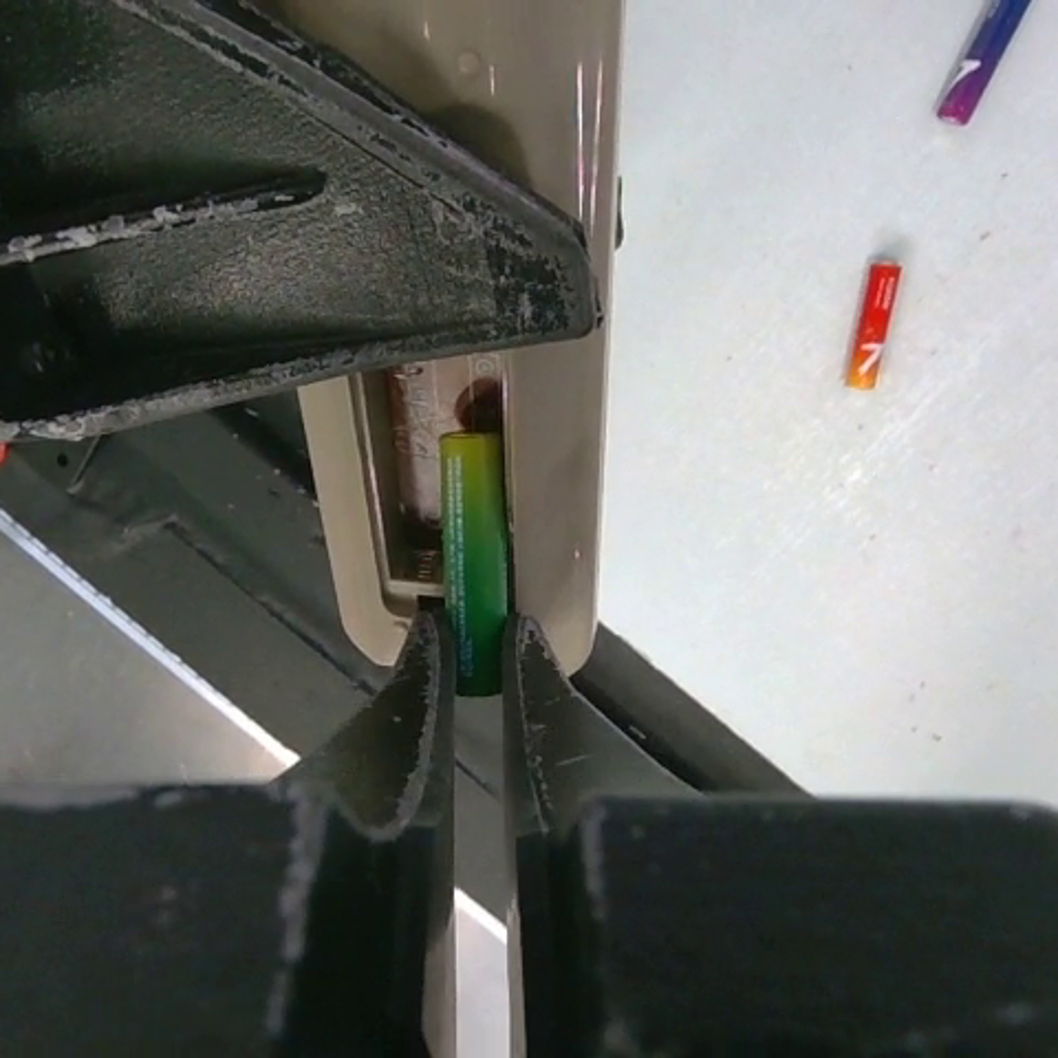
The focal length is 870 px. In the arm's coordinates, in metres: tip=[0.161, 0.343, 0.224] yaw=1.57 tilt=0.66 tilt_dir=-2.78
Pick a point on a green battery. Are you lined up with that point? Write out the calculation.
Green battery: at (472, 457)
Spot straight below the gripper: (628, 435)
Error right in the image ≈ 0.002 m
Error up in the image ≈ 0.033 m, after correcting for the viewing angle (in raw pixels, the point is below the landing spot)
Image right, in the arm's axes = (cos(yaw), sin(yaw)) = (cos(1.57), sin(1.57)) = (0.001, 1.000)
Image up, in the arm's axes = (-sin(yaw), cos(yaw)) = (-1.000, 0.001)
Move = error right × image right + error up × image up = 0.002 × (0.001, 1.000) + 0.033 × (-1.000, 0.001) = (-0.033, 0.002) m
Goal = tip + move = (0.161, 0.343) + (-0.033, 0.002) = (0.128, 0.345) m
Length of the move = √((-0.033)² + 0.002²) = 0.033 m
Lined up (within 0.02 m)? 0.033 ≥ 0.02, so no
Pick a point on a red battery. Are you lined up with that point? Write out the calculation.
Red battery: at (884, 274)
Spot straight below the gripper: (628, 435)
Error right in the image ≈ 0.087 m
Error up in the image ≈ 0.061 m
Image right, in the arm's axes = (cos(yaw), sin(yaw)) = (cos(1.57), sin(1.57)) = (0.001, 1.000)
Image up, in the arm's axes = (-sin(yaw), cos(yaw)) = (-1.000, 0.001)
Move = error right × image right + error up × image up = 0.087 × (0.001, 1.000) + 0.061 × (-1.000, 0.001) = (-0.061, 0.087) m
Goal = tip + move = (0.161, 0.343) + (-0.061, 0.087) = (0.100, 0.430) m
Length of the move = √((-0.061)² + 0.087²) = 0.106 m
Lined up (within 0.02 m)? 0.106 ≥ 0.02, so no
